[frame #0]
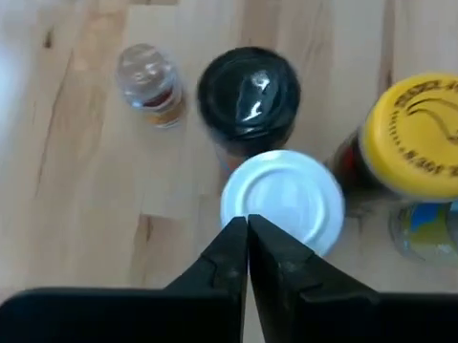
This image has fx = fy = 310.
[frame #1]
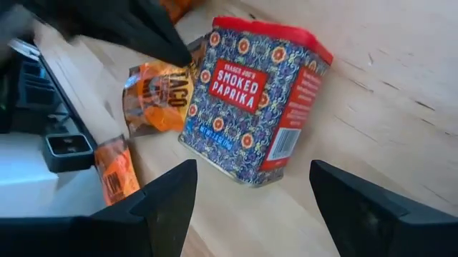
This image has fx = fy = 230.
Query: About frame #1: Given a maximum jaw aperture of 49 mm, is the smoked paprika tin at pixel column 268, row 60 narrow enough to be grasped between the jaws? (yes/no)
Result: No
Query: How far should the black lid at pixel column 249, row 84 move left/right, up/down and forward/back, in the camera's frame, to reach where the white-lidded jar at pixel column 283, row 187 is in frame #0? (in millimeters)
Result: Right by 12 mm, down by 43 mm, back by 13 mm
